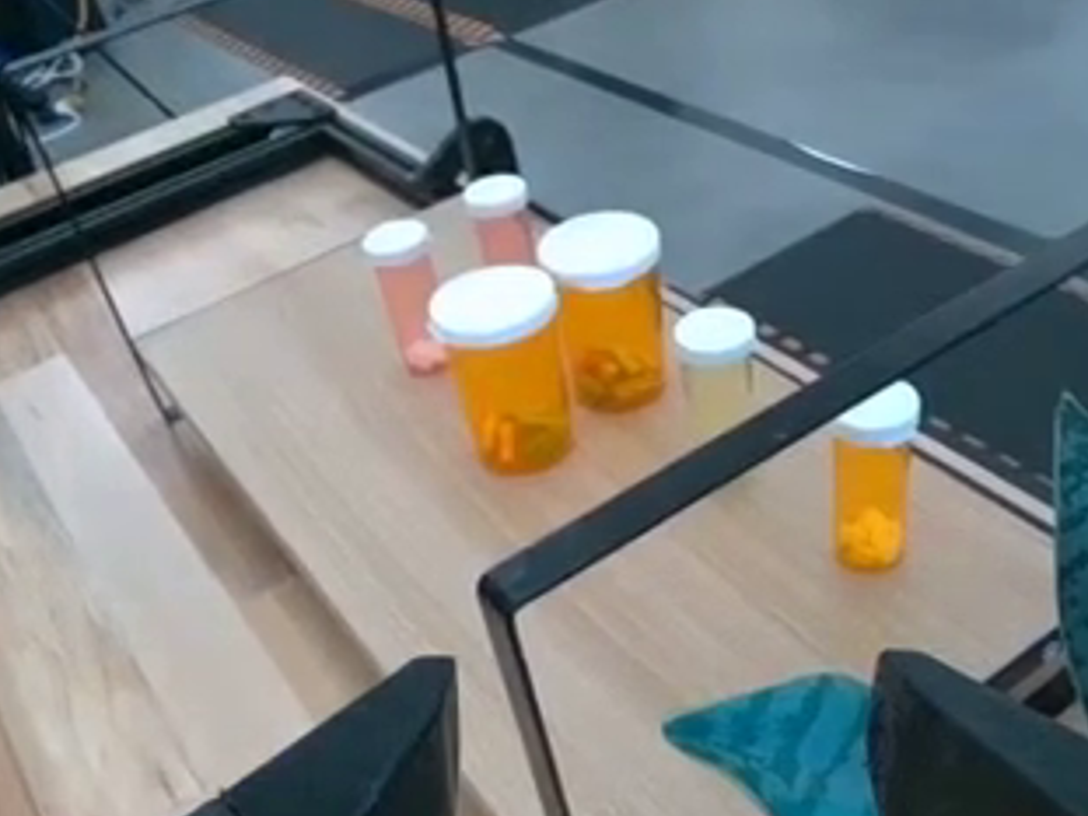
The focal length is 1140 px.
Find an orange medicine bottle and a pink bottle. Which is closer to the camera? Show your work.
Orange medicine bottle: at (498, 299), depth ≈ 39.4 cm
Pink bottle: at (397, 243), depth ≈ 45.1 cm
Comparison: 39.4 < 45.1
Answer: orange medicine bottle
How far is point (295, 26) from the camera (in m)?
3.61
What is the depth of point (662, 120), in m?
2.83
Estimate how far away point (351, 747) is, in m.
0.08
